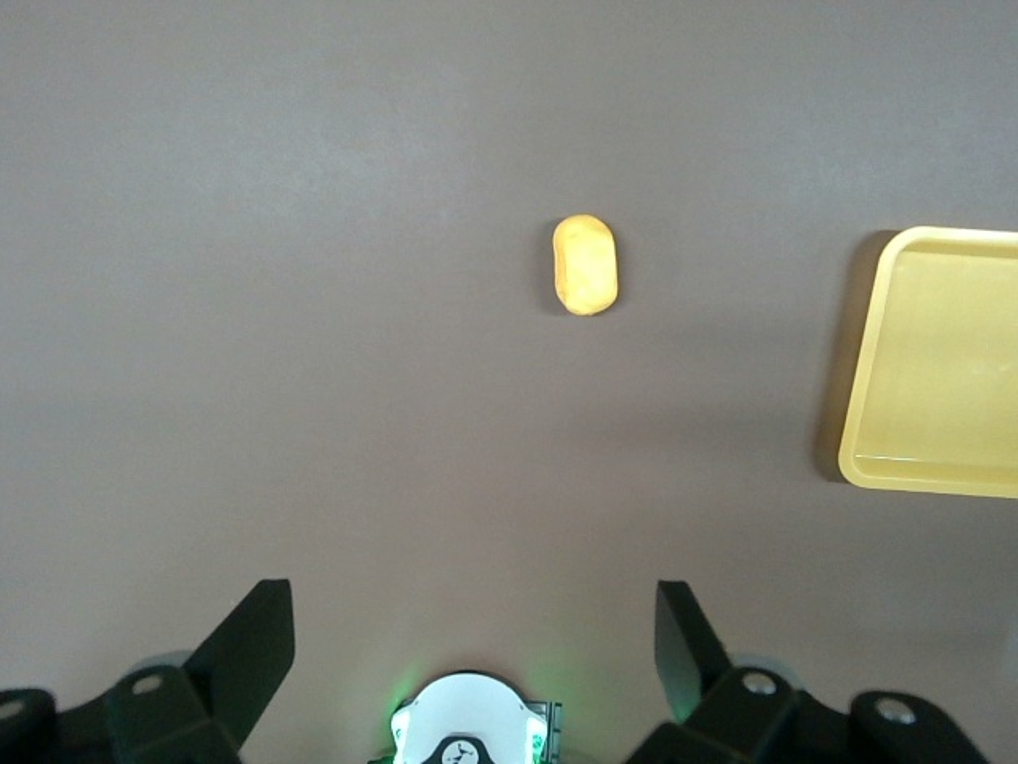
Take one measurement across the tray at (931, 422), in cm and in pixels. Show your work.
Actual size ≈ 26.3 cm
Edges: (927, 490), (944, 228)
Size in pixels = √((944 − 927)² + (490 − 228)²) = 263 px
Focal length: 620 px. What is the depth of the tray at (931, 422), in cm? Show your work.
Distance from the camera = focal length × actual size / size in pixels = 620 × 26.3 / 263 = 62.0 cm
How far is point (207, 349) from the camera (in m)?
0.658
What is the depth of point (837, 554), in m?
0.674
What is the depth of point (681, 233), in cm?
60.3
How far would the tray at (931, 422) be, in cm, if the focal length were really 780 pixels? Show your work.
Distance from the camera = focal length × actual size / size in pixels = 780 × 26.3 / 263 = 78.0 cm
